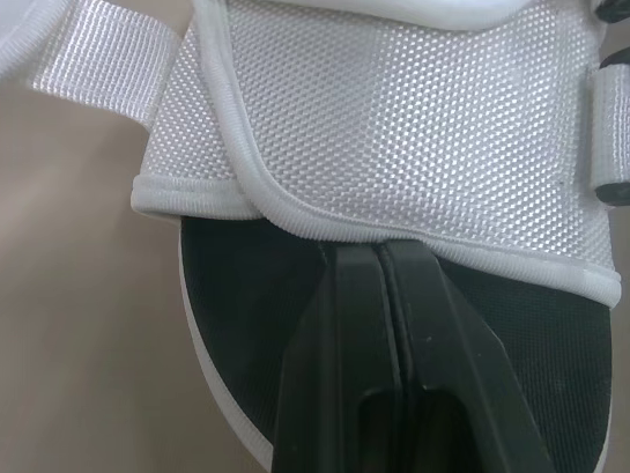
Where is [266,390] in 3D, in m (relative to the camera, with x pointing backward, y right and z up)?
(-0.090, -0.009, -0.030)

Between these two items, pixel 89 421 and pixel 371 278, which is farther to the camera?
pixel 89 421

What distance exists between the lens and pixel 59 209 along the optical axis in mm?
125

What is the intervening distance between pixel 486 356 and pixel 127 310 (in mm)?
83

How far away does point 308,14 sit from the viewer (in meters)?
0.097

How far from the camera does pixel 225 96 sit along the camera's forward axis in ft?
0.322

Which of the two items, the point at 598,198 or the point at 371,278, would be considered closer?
the point at 371,278

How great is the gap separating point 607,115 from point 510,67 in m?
0.024

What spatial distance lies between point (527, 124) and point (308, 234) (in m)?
0.054

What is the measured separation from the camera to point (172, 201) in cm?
9.9

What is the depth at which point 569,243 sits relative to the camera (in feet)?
0.312

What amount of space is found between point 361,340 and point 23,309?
3.64 inches

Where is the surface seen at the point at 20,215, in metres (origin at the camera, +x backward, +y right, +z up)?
(-0.125, -0.079, 0.006)

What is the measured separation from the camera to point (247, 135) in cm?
9.5

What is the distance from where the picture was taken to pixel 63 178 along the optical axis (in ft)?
0.424

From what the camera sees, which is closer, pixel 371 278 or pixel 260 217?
pixel 371 278

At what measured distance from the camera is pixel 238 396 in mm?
91

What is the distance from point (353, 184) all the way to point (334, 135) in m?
0.011

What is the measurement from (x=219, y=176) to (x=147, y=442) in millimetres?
57

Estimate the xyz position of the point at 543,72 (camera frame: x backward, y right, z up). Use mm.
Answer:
(-98, 51, 37)

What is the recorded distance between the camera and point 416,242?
80 mm
